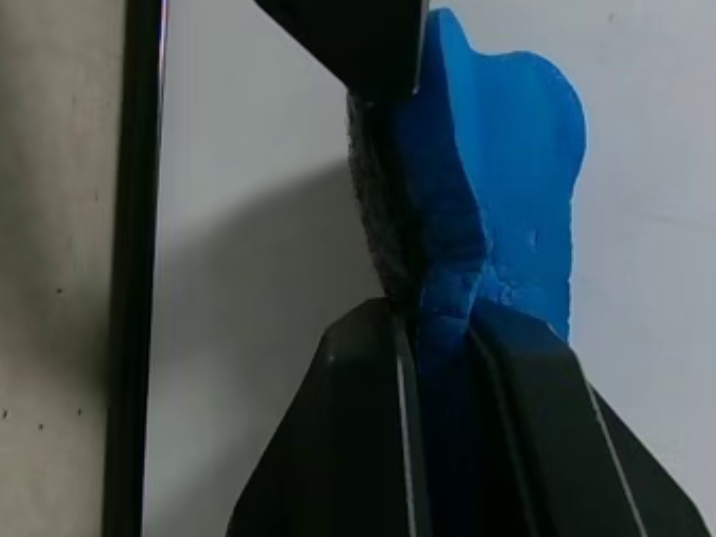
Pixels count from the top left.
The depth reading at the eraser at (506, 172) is 0.103 m.
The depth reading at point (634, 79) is 0.137 m.
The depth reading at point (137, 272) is 0.130 m.
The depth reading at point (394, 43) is 0.092 m.
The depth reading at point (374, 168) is 0.098 m.
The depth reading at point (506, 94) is 0.107 m.
